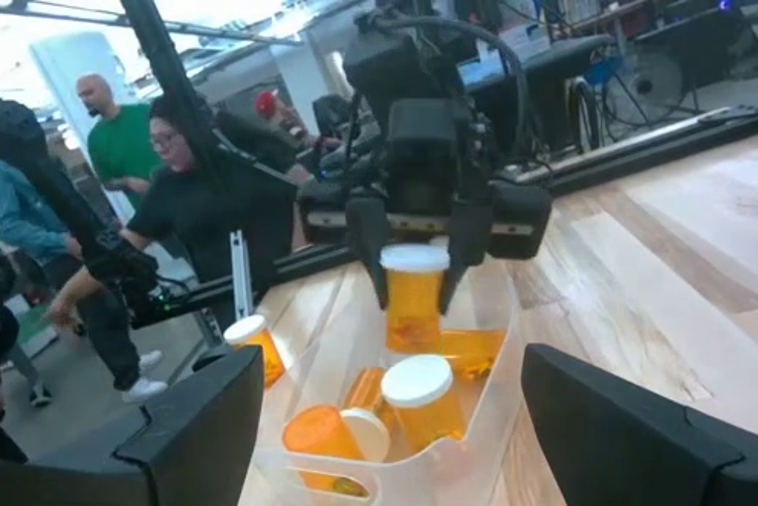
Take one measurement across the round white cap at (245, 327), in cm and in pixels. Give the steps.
Physical size ≈ 4.5 cm
Edge pixels: (226, 341), (262, 316)
Size in pixels = sqrt((262 - 226)^2 + (341 - 316)^2) = 44 px
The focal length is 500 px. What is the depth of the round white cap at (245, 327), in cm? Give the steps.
Distance = focal length * physical size / size in pixels = 500 * 4.5 / 44 = 51.1 cm
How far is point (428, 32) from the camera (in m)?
0.364
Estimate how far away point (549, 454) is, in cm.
9.4
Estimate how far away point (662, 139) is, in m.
0.701
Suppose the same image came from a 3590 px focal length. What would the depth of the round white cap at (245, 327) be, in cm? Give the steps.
Distance = focal length * physical size / size in pixels = 3590 * 4.5 / 44 = 367.2 cm
